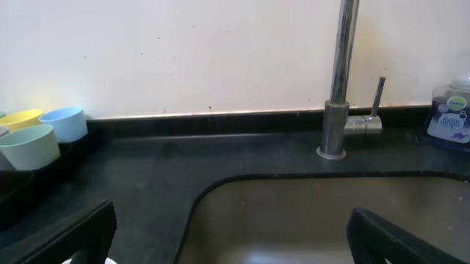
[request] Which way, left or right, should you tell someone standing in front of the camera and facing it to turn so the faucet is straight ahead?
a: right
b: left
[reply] b
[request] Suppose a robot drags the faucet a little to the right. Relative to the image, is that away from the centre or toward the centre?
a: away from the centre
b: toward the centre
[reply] a
